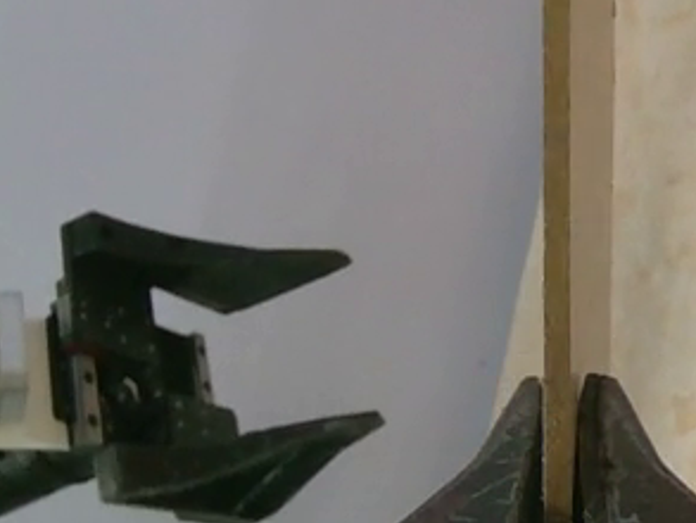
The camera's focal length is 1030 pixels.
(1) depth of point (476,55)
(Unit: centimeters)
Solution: about 95.9 centimeters
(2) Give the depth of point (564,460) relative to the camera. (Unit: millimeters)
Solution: about 105 millimeters
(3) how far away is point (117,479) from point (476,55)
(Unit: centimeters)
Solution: about 62.6 centimeters
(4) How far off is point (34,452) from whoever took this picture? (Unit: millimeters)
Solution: about 500 millimeters
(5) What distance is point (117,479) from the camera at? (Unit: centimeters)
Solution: about 43.8 centimeters
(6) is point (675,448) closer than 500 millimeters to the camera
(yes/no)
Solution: no
